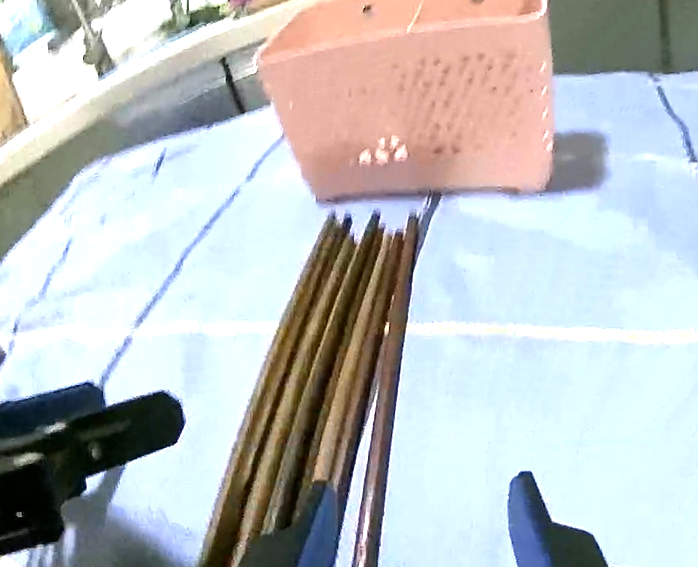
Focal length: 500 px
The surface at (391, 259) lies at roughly 25.2 cm from the camera.
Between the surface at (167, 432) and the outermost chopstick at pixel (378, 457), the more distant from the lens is the outermost chopstick at pixel (378, 457).
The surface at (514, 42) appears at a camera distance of 21.3 cm.
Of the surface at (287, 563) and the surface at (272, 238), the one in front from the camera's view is the surface at (287, 563).
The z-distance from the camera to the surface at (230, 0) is 90.9 cm.
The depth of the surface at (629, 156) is 27.5 cm.
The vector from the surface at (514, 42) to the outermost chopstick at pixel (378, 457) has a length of 19.8 cm.
